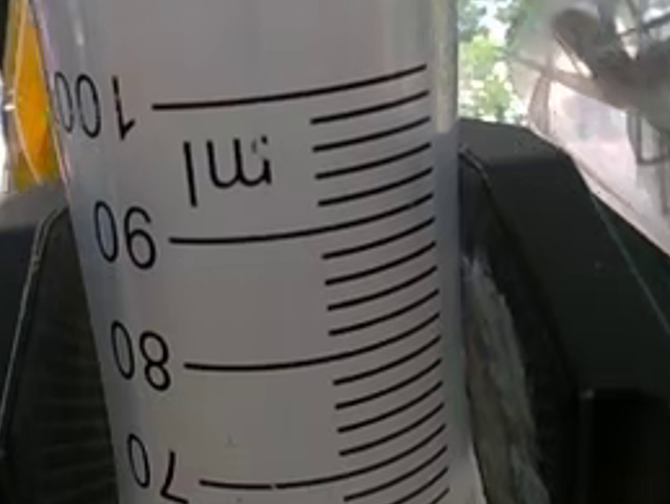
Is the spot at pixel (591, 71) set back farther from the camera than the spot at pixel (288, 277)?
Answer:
Yes.
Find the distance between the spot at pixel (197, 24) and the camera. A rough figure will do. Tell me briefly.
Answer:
Depth: 3 inches.
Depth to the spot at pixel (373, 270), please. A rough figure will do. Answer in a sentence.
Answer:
I'd estimate 3 inches.
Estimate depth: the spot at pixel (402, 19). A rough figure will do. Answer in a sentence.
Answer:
The spot at pixel (402, 19) sits about 3 inches away.
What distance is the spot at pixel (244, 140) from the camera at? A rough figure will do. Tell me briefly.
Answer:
Estimated at 3 inches.
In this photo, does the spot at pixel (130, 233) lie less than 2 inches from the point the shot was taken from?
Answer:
No.
